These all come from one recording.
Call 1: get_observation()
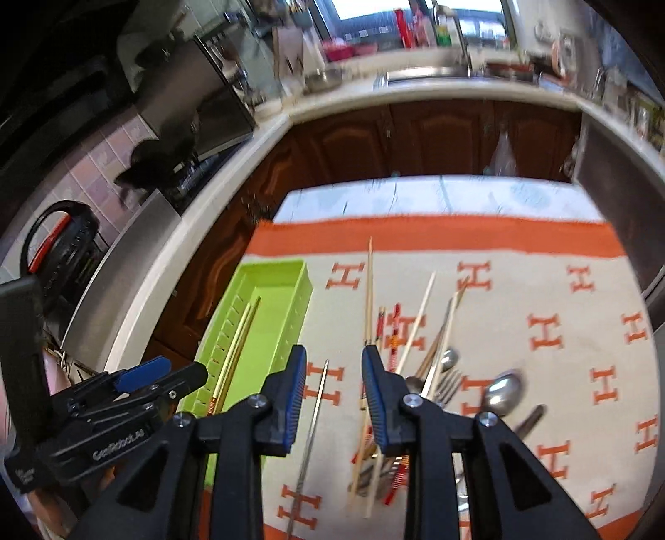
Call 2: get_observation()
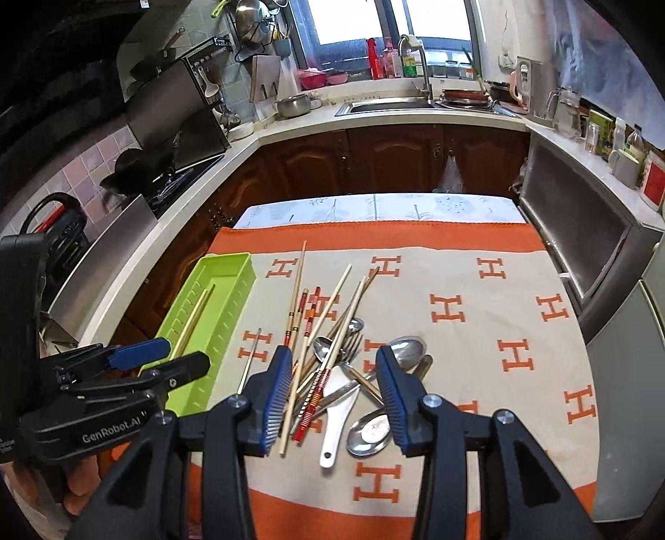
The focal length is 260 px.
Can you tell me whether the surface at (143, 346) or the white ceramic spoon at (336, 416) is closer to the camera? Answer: the surface at (143, 346)
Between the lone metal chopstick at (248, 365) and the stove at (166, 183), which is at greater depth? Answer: the stove
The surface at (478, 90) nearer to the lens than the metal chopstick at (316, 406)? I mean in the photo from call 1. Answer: nope
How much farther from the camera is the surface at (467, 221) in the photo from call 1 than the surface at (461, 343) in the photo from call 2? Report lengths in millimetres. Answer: 61 mm
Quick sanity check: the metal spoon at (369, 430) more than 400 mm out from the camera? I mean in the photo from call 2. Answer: nope
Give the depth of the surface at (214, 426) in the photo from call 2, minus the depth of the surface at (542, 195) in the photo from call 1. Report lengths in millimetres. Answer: -266 mm
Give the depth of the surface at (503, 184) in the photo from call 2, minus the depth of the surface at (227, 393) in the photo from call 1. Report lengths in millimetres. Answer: 545 mm
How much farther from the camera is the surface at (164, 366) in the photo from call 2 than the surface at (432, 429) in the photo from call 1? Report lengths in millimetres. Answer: 68 mm
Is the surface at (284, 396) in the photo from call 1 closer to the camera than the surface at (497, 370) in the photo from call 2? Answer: yep
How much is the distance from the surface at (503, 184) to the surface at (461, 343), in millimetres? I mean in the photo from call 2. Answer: 942 mm
